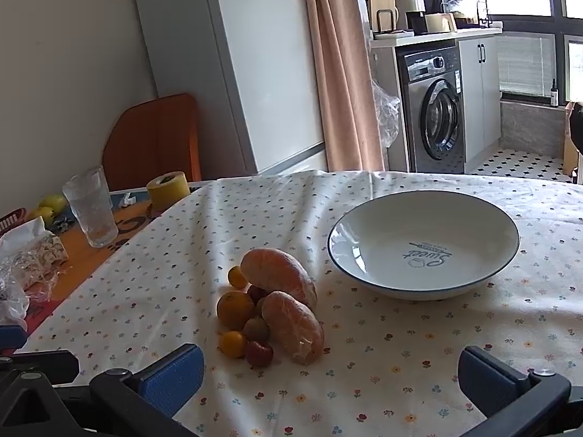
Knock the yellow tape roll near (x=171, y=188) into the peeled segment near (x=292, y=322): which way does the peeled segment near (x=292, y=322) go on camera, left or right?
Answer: Right.
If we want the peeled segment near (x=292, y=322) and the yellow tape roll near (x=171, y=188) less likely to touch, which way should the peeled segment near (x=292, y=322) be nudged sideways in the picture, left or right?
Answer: Right.
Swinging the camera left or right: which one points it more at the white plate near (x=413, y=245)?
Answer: Right.
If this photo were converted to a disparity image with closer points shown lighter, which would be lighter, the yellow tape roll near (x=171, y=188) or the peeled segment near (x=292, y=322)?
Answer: The peeled segment.
